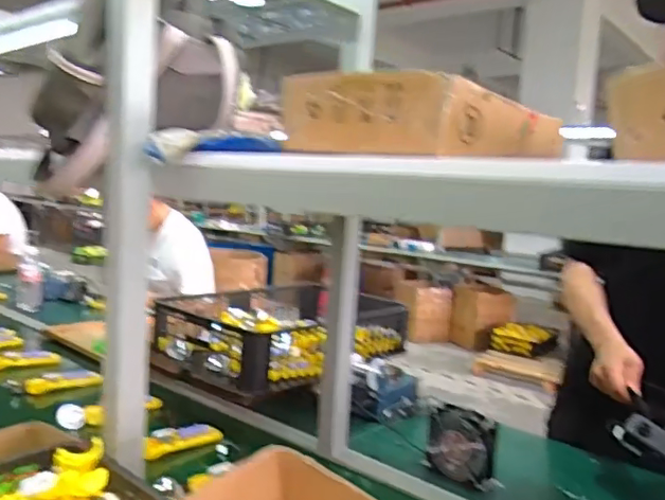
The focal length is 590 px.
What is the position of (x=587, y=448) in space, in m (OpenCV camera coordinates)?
(0.528, 0.411, 1.220)

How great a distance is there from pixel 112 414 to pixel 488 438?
2.012ft

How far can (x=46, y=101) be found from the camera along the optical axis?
75.6cm

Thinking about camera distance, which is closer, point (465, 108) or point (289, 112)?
point (465, 108)

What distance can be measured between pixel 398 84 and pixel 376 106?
32mm

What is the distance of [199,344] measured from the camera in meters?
1.29

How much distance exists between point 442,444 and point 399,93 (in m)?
0.70

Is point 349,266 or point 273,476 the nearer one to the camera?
point 273,476

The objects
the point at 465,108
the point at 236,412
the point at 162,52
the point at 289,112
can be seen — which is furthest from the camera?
the point at 236,412

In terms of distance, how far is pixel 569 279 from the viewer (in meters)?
1.19

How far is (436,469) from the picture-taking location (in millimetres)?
1063

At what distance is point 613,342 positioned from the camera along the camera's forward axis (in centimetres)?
102.2

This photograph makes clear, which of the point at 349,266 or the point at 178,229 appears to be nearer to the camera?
the point at 349,266

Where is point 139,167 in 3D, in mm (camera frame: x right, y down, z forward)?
(-241, -102, 735)

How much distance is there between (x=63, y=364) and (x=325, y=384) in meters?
0.93

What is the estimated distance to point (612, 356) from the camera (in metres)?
1.01

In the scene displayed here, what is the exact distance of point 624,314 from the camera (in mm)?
1231

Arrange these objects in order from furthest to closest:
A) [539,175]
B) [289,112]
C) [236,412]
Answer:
[236,412] → [289,112] → [539,175]

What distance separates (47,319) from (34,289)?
0.373ft

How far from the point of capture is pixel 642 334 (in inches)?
47.22

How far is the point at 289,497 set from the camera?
23.62 inches

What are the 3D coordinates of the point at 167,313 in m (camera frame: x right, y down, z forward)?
(-0.385, 0.147, 1.375)

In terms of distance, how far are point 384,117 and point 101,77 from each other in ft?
1.20
